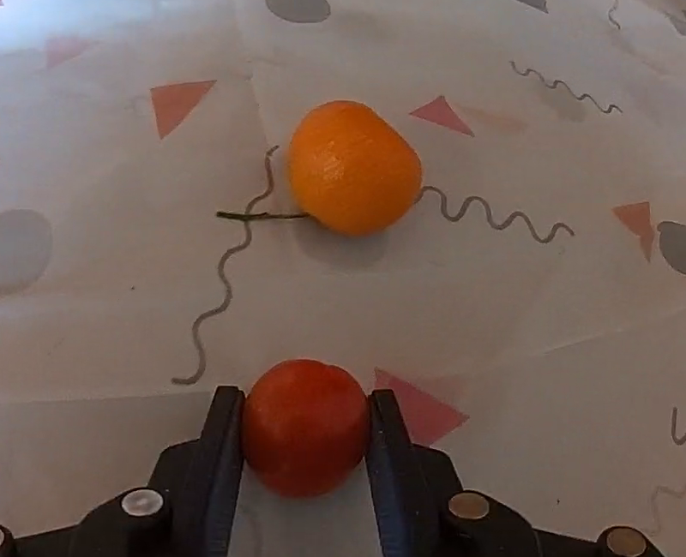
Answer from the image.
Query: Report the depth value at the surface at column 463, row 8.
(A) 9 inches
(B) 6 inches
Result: A
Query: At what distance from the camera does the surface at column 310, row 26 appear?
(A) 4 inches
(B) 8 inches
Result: B
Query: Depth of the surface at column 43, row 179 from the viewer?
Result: 6 inches
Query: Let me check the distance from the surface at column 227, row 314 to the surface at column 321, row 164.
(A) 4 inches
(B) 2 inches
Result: B
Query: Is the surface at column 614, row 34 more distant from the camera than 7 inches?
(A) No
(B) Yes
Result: B
